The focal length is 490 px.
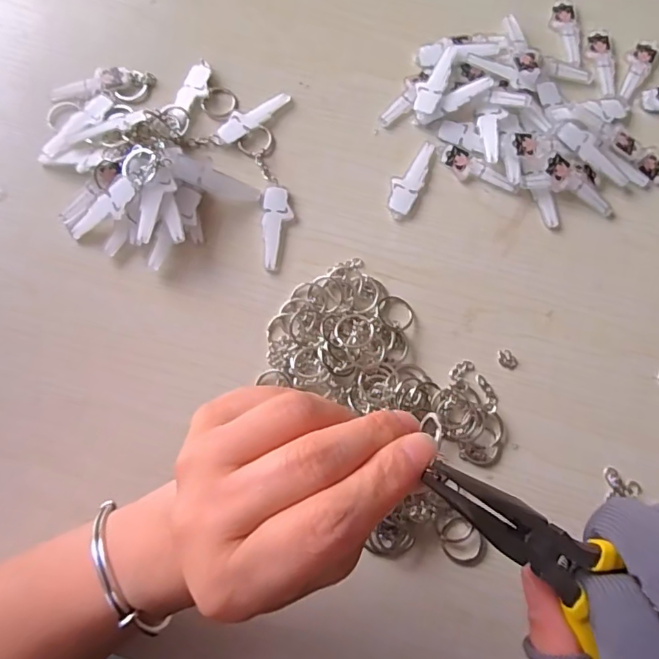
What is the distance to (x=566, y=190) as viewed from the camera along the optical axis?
0.33 meters

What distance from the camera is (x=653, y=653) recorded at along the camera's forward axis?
0.481 feet

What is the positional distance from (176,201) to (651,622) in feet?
1.01

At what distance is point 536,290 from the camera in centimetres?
32.1

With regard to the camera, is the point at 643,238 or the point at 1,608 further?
the point at 643,238

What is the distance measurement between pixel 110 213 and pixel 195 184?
0.190 ft

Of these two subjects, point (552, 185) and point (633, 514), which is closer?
point (633, 514)

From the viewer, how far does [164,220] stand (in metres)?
0.31

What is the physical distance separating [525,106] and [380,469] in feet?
0.98

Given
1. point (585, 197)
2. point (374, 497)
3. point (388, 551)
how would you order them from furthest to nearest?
point (585, 197) > point (388, 551) > point (374, 497)

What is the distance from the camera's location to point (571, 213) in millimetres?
329

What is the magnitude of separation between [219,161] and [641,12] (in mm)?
350

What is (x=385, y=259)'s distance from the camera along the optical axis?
32.7cm

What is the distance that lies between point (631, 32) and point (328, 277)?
30.6cm

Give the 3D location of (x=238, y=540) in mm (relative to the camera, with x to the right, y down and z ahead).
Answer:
(-26, 60, 147)

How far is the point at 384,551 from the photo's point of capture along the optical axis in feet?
0.98

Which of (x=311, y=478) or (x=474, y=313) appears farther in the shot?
(x=474, y=313)

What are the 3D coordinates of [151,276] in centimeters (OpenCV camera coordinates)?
(-11.8, -3.6, 32.1)

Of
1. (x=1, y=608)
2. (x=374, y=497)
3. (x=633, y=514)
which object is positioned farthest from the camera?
(x=1, y=608)

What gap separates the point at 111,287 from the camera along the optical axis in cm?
32.5

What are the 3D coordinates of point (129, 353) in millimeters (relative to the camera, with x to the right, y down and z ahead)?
(-131, 14, 324)

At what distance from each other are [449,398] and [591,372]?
0.315 ft

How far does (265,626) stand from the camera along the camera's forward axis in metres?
0.29
